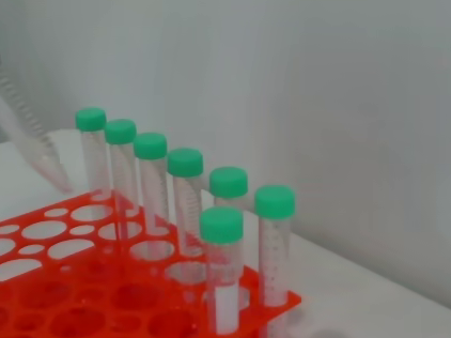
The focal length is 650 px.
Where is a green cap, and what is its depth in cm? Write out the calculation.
Pixel: (220, 220)
Edge pixels: (200, 225), (243, 225)
Size in the image = 243 - 200 = 43 px
Actual size ≈ 2.0 cm
Distance = focal length * actual size / size in the image = 650 * 2.0 / 43 = 30.2 cm
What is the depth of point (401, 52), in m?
0.41
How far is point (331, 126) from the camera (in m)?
0.48
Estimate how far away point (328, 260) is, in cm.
49.4
